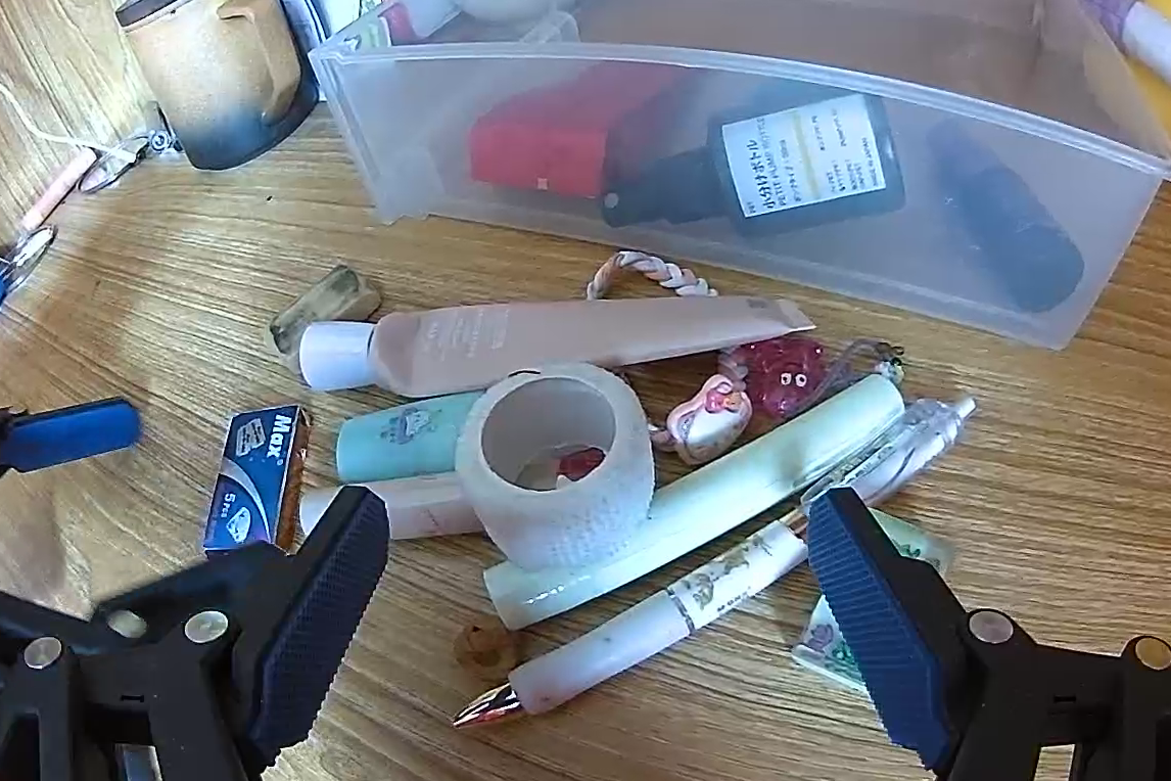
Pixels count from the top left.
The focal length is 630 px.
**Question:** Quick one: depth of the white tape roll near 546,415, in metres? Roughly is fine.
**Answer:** 0.13

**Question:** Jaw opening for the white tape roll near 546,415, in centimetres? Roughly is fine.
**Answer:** 4

